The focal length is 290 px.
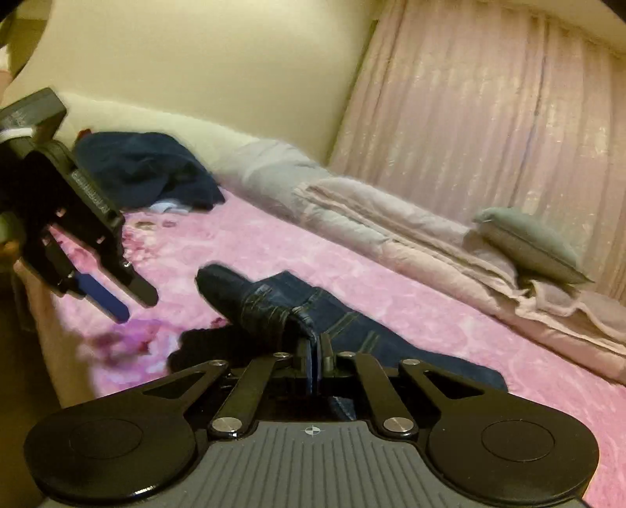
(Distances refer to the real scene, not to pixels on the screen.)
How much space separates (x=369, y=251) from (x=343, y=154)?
1.477 metres

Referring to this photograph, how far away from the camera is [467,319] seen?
0.535m

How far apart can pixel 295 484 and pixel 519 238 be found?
32.10 inches

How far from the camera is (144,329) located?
228 mm

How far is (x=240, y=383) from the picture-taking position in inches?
2.89

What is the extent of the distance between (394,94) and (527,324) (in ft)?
5.899

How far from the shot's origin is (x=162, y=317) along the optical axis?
255 millimetres

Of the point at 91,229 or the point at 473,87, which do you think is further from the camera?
the point at 473,87

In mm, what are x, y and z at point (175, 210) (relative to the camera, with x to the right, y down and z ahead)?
(-285, -120, 568)

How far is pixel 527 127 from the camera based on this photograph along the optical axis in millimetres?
1269

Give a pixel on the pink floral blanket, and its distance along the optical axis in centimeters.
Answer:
(273,250), 55.0 centimeters

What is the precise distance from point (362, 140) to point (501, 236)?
1502mm

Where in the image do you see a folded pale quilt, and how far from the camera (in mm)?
[391, 234], 763 mm

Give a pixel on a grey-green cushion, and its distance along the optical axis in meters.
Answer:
[536,242], 0.598 meters

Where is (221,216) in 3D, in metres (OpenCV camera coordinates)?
(-0.206, -0.117, 0.653)

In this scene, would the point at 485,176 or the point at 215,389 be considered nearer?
the point at 215,389

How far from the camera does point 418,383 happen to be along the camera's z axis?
7.1 centimetres

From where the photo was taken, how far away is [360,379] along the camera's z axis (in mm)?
76

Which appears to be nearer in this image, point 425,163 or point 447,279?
point 447,279

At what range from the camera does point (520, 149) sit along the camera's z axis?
1331mm
